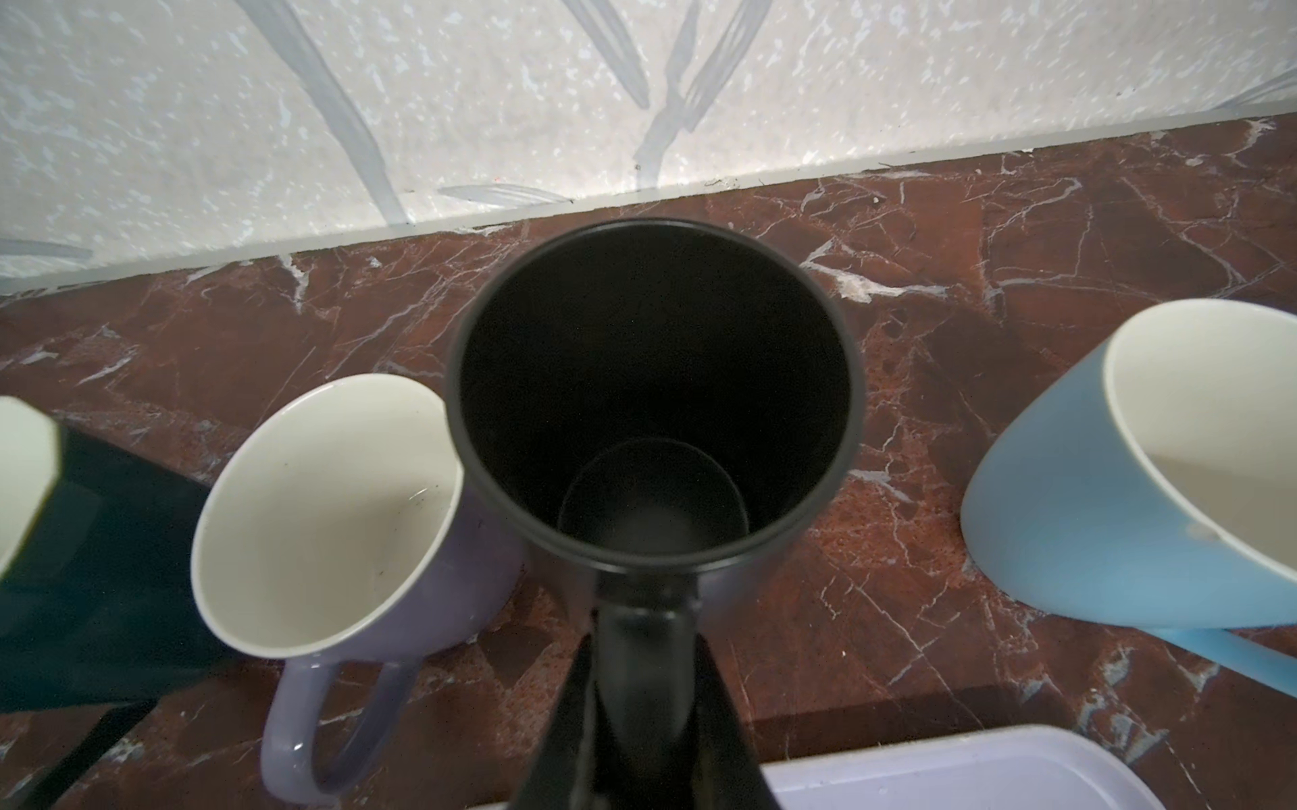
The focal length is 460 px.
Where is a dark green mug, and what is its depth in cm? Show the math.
Pixel: (105, 636)
Edges: (116, 447), (116, 702)
Apparent size = 702 − 447 = 255 px
Real size ≈ 8.4 cm
Distance from the camera = focal length × real size ÷ apparent size = 460 × 8.4 ÷ 255 = 15.2 cm
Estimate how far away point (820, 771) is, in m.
0.167
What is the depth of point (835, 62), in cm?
31.6
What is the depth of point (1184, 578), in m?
0.121
